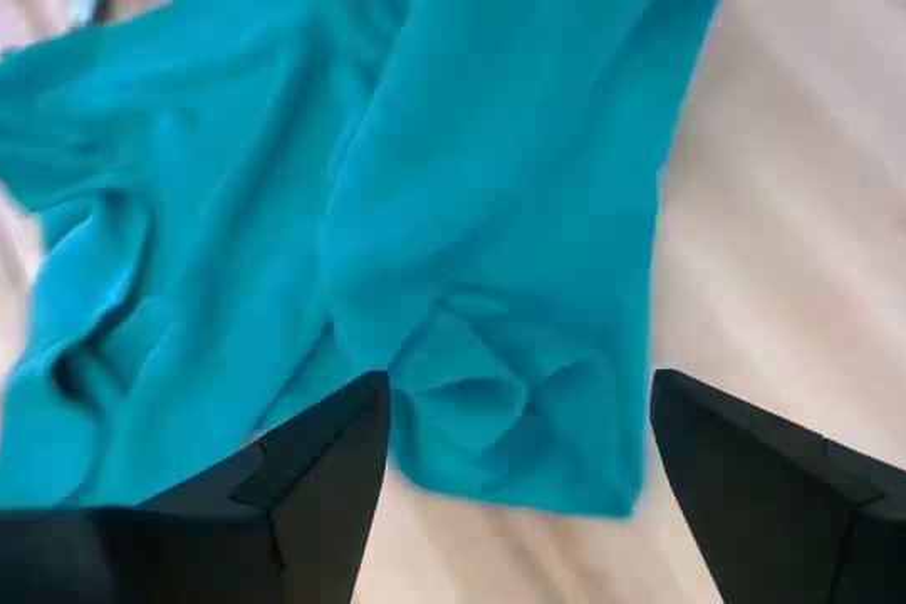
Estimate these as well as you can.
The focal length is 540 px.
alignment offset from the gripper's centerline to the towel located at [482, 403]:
left 1.0 cm; down 7.7 cm
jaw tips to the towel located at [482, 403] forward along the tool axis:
12.5 cm
